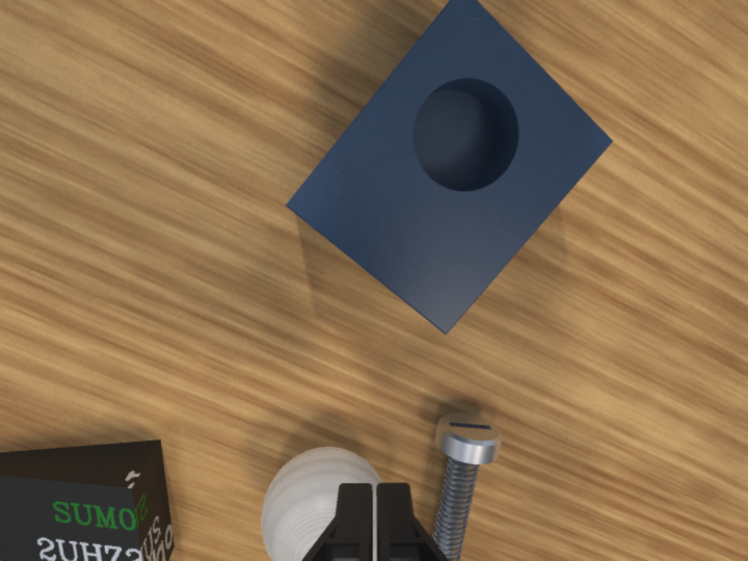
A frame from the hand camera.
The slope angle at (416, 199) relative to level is 0°.
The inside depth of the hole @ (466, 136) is 17 millimeters.
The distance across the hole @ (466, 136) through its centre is 29 millimeters.
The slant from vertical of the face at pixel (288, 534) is 52°.
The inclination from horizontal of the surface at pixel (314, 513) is 37°.
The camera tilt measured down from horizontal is 77°.
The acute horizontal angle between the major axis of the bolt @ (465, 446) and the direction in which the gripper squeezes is 81°.
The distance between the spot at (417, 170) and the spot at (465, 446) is 94 millimeters.
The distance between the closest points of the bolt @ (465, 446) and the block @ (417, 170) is 42 millimeters.
